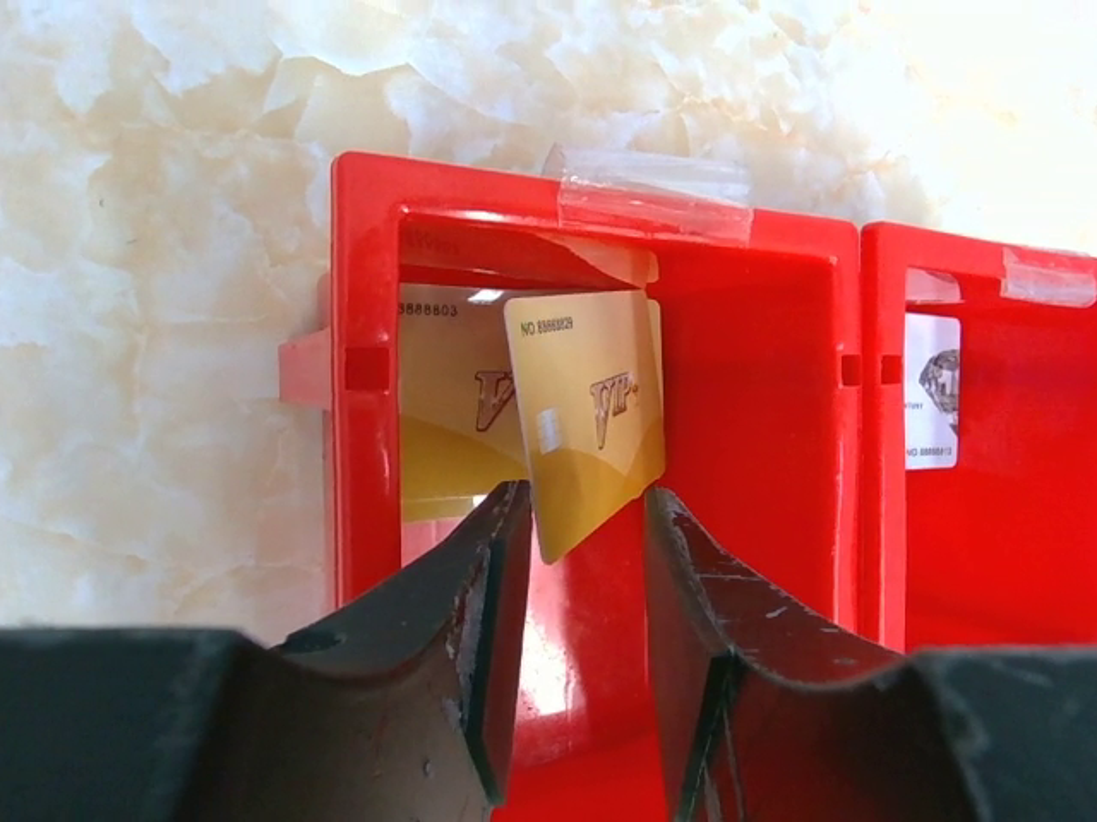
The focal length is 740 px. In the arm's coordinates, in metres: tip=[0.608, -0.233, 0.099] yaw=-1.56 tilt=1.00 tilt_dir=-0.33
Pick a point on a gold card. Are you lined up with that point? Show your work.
Gold card: pixel (588, 420)
Going straight down, the gripper lands at: (466, 488)
Offset right in the picture: about 0.017 m
Offset up in the picture: about 0.019 m
Picture right, in the arm's axes = (cos(yaw), sin(yaw)) = (cos(-1.56), sin(-1.56)) = (0.011, -1.000)
Picture up, in the arm's axes = (-sin(yaw), cos(yaw)) = (1.000, 0.011)
Move = offset right * picture right + offset up * picture up = 0.017 * (0.011, -1.000) + 0.019 * (1.000, 0.011) = (0.019, -0.017) m
Goal = tip + move = (0.608, -0.233) + (0.019, -0.017) = (0.627, -0.250) m
Distance to move = sqrt(0.019^2 + (-0.017)^2) = 0.025 m
Lined up (within 0.02 m)? 0.025 >= 0.02, so no
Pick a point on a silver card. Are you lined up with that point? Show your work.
Silver card: pixel (929, 391)
Going straight down, the gripper lands at: (466, 488)
Offset right in the picture: about 0.158 m
Offset up in the picture: about 0.032 m
Picture right, in the arm's axes = (cos(yaw), sin(yaw)) = (cos(-1.56), sin(-1.56)) = (0.011, -1.000)
Picture up, in the arm's axes = (-sin(yaw), cos(yaw)) = (1.000, 0.011)
Move = offset right * picture right + offset up * picture up = 0.158 * (0.011, -1.000) + 0.032 * (1.000, 0.011) = (0.034, -0.158) m
Goal = tip + move = (0.608, -0.233) + (0.034, -0.158) = (0.642, -0.391) m
Distance to move = sqrt(0.034^2 + (-0.158)^2) = 0.162 m
Lined up (within 0.02 m)? 0.162 >= 0.02, so no
